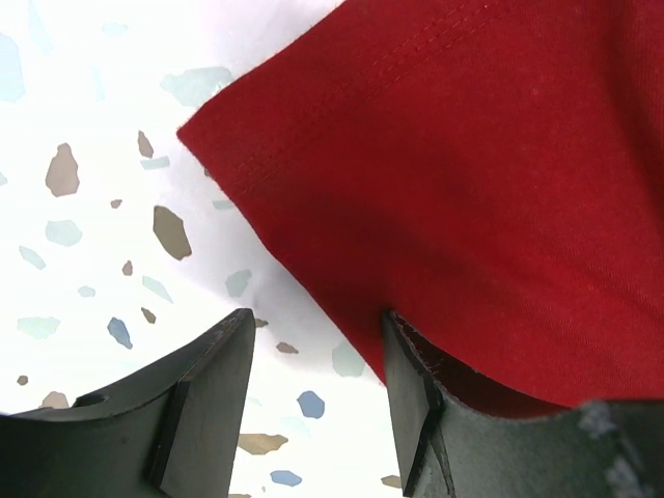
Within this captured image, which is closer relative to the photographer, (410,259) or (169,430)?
(169,430)

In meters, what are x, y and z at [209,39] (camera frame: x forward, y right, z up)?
(0.119, -0.039, 0.063)

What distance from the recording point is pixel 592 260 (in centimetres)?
13.7

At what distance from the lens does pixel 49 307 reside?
16.8 centimetres

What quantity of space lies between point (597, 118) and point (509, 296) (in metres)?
0.06

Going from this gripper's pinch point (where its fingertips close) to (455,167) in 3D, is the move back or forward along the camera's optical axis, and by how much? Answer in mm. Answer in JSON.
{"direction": "back", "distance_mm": 19}

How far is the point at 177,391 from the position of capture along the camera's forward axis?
0.08 m

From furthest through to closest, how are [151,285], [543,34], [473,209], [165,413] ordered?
[151,285] > [473,209] > [543,34] > [165,413]

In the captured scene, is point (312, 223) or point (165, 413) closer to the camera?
point (165, 413)

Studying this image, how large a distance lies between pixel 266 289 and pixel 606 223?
0.12 m

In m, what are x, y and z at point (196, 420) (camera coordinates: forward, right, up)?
(0.086, -0.031, -0.036)

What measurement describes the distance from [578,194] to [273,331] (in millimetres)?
119

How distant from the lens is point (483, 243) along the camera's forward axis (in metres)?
0.14

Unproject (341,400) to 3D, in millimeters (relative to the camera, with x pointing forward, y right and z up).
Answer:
(172, 1, -63)

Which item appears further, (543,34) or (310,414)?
(310,414)

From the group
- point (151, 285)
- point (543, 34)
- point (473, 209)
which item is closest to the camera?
point (543, 34)

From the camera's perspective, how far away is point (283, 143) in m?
0.13

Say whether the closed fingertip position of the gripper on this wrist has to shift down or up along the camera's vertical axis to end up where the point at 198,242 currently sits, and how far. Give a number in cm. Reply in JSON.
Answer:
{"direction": "up", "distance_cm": 2.8}

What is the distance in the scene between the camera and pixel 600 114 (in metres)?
0.12

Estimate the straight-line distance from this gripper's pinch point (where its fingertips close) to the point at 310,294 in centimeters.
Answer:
0.9

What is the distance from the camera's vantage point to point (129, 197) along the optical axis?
0.470ft

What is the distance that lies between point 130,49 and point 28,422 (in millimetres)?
119

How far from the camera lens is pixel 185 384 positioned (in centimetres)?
8.2

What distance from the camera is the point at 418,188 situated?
132 mm

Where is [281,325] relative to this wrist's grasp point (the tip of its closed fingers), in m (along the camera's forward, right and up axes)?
(0.011, -0.014, -0.004)

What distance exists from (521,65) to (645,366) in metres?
0.12
